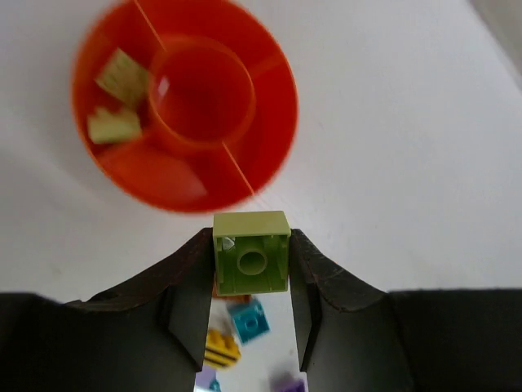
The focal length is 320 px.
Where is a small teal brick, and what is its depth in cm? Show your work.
Pixel: (249, 320)
Edges: (244, 304), (255, 337)
Span in pixels = √((255 − 244)² + (337 − 304)²) = 35 px
Physical span ≈ 3.4 cm
Depth = focal length × physical span ÷ span in pixels = 320 × 3.4 ÷ 35 = 31.1 cm
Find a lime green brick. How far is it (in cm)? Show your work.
Pixel: (250, 240)
Edges: (251, 213), (254, 293)
Span in pixels = √((254 − 251)² + (293 − 213)²) = 80 px
Physical span ≈ 3.6 cm
Depth = focal length × physical span ÷ span in pixels = 320 × 3.6 ÷ 80 = 14.4 cm
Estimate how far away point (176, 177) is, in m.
0.28
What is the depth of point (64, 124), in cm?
26.3
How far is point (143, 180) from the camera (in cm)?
25.9
